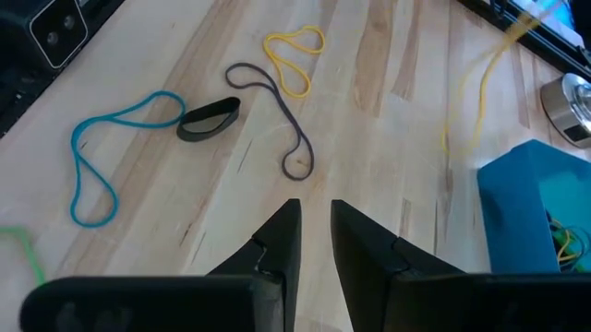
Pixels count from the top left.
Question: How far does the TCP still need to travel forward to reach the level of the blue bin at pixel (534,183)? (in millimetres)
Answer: 178

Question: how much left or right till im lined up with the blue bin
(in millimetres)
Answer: 230 to the right

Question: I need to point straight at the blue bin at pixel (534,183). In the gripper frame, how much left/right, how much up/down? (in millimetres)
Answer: 230 to the right; 67 down

